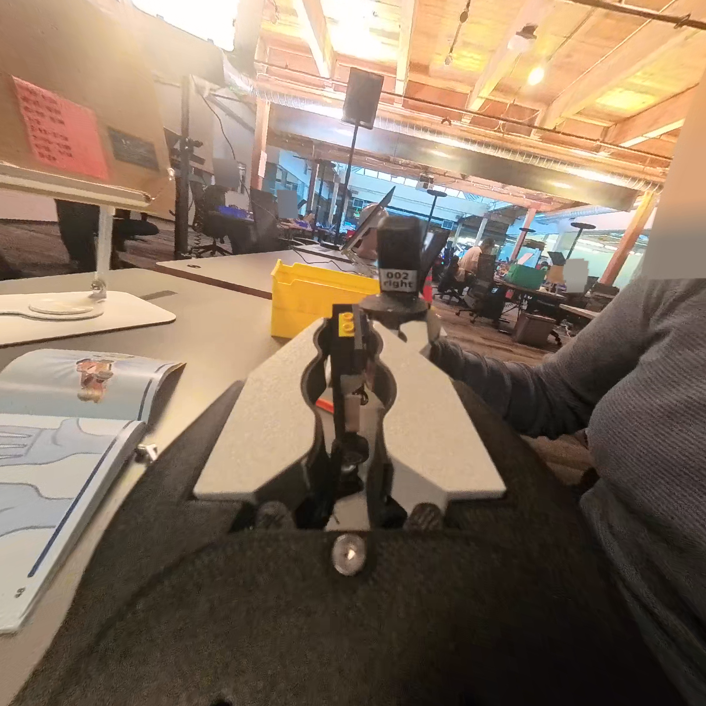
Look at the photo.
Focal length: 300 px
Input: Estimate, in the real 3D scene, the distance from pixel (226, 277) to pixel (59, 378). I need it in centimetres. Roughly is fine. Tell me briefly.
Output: Estimated: 59 cm.
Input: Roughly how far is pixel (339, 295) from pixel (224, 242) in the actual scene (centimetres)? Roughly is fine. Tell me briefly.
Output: Estimated: 479 cm.
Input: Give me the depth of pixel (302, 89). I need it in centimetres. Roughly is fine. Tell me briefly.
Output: About 486 cm.
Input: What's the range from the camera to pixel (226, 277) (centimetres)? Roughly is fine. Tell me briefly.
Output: Estimated at 78 cm.
